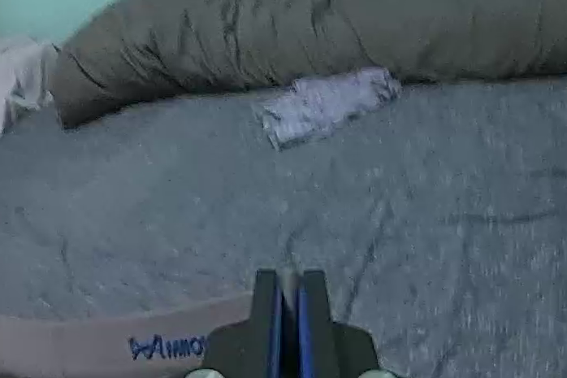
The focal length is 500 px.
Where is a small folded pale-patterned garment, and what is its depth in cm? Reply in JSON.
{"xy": [329, 105], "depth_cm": 86.1}
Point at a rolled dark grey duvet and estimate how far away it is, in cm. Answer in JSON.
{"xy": [451, 15], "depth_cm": 82.2}
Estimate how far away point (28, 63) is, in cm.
136.0
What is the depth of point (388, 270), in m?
0.525
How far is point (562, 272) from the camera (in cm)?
44.5
